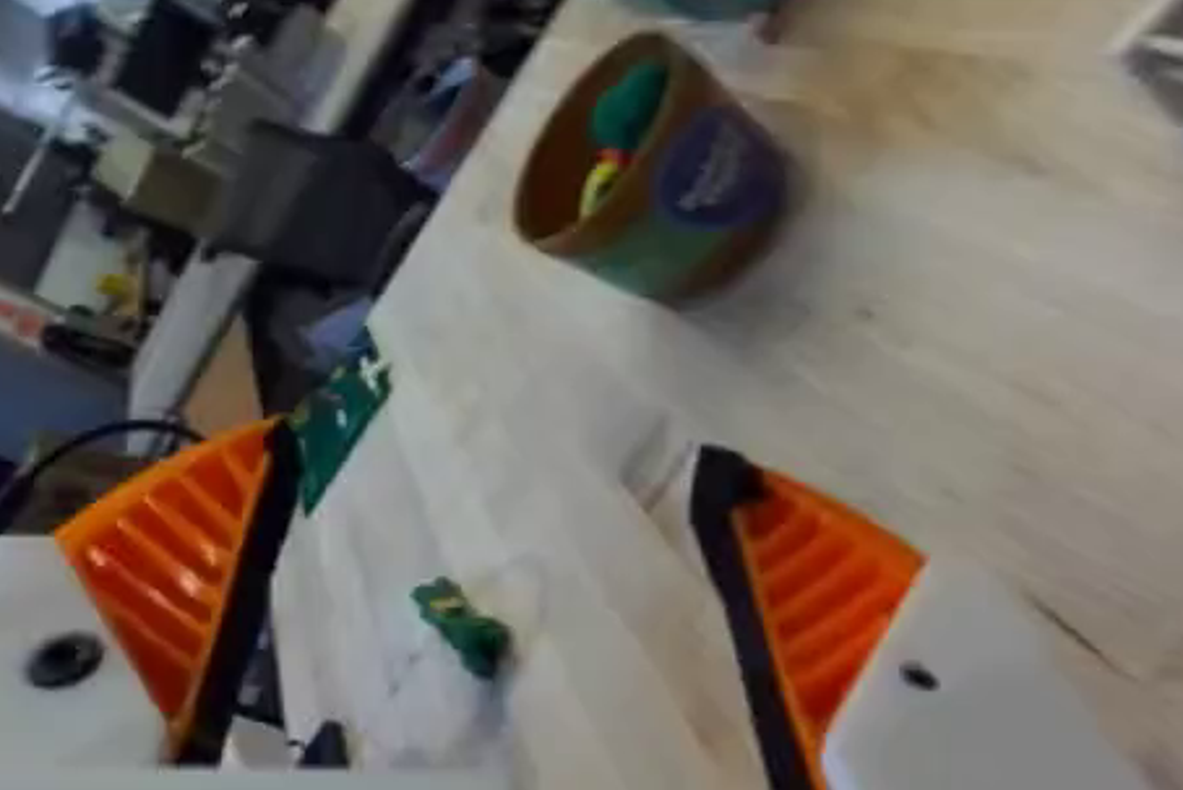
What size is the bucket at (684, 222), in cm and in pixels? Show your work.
Physical size ≈ 12.0 cm
Edge pixels: (571, 263), (735, 99)
Size in the image = √((735 − 571)² + (263 − 99)²) = 232 px
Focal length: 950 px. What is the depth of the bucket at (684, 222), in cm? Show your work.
Distance from the camera = focal length × physical size ÷ size in the image = 950 × 12.0 ÷ 232 = 49.1 cm
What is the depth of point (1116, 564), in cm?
30.6
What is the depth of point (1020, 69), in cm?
42.8
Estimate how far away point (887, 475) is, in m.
0.394
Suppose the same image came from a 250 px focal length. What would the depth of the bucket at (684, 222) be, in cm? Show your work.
Distance from the camera = focal length × physical size ÷ size in the image = 250 × 12.0 ÷ 232 = 12.9 cm
